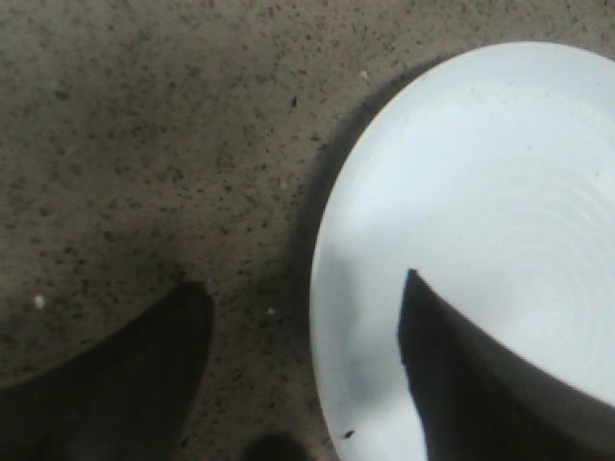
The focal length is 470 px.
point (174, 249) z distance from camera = 14.3 cm.
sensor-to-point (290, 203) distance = 15.5 cm.
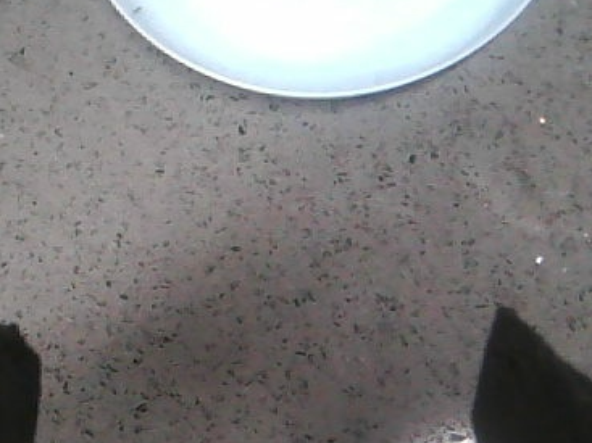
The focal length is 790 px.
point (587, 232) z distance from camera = 27.4 cm.
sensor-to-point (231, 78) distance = 27.3 cm.
